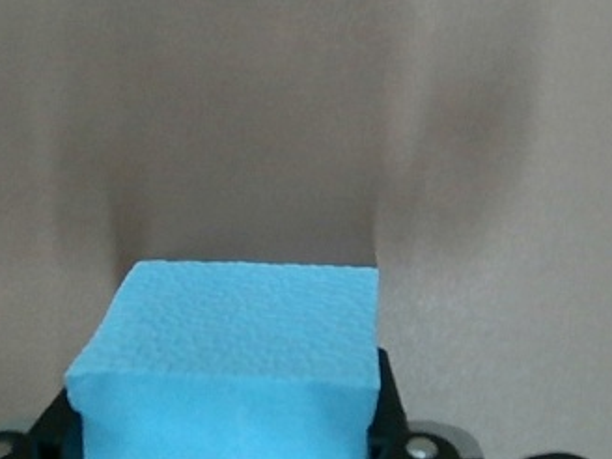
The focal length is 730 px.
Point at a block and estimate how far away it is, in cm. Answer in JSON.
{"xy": [224, 383], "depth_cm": 12.6}
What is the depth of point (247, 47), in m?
0.17
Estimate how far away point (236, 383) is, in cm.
12.5
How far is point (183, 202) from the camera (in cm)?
17.7
